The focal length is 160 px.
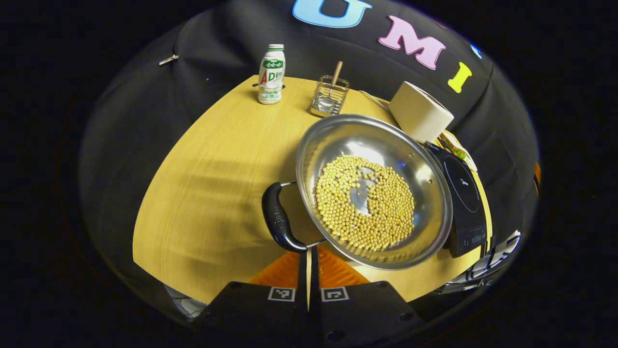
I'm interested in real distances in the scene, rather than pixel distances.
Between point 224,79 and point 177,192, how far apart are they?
675 millimetres

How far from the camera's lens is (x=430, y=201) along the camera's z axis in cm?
23.2

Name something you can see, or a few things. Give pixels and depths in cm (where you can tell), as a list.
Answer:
- flat black induction cooktop (464,196)
- round light-wood bench (212,164): 22.7 cm

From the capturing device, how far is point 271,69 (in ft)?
0.886

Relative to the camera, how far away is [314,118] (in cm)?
35.7

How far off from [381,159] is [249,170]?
0.835ft

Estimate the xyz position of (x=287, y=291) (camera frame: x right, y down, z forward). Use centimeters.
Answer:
(-1.2, 7.3, 6.3)

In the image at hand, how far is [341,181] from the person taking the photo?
250 mm

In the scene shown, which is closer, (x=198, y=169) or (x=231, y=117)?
(x=198, y=169)

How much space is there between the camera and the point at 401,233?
8.27 inches

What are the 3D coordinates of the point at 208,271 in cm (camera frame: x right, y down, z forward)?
(-13.0, 13.9, 13.3)

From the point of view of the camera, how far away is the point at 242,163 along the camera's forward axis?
242mm

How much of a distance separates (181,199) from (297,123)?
293 mm

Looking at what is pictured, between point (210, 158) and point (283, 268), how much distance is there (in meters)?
0.236

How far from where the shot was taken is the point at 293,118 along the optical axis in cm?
34.2

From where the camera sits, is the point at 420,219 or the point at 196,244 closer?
the point at 196,244

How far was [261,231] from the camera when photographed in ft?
0.610

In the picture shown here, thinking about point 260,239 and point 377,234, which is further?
point 377,234
